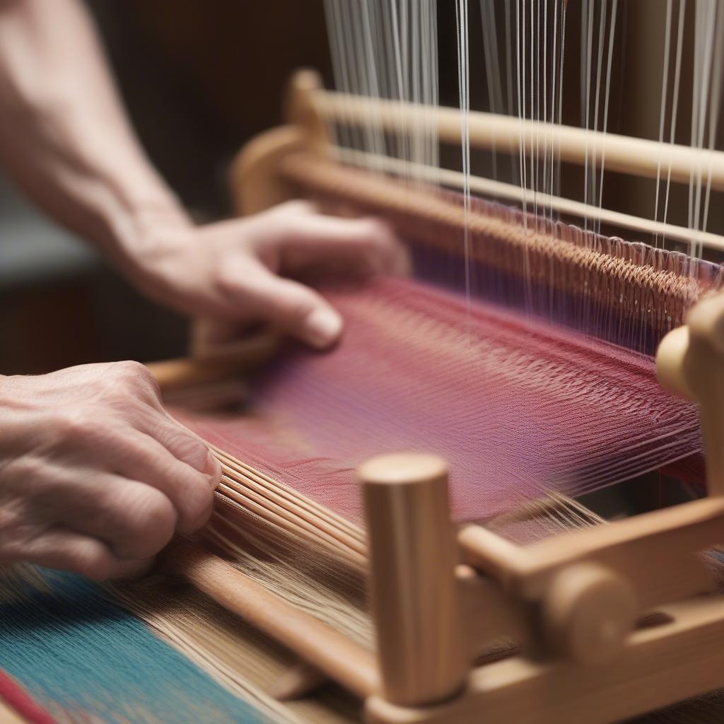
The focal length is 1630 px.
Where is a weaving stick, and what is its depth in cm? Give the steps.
Position in the image: (276, 616)
Edge pixels: (168, 547), (378, 685)
Apparent size = √((378 − 168)² + (685 − 547)²) = 251 px
Actual size ≈ 11.1 cm
Depth = focal length × actual size / apparent size = 1630 × 11.1 / 251 = 72.1 cm
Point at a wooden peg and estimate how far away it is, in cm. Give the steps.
Position in the image: (414, 578)
Edge pixels: (401, 454), (425, 702)
Apparent size = √((425 − 401)² + (702 − 454)²) = 249 px
Actual size ≈ 9.9 cm
Depth = focal length × actual size / apparent size = 1630 × 9.9 / 249 = 64.8 cm
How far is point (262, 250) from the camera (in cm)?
102.9
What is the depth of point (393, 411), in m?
0.884
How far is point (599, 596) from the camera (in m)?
0.662
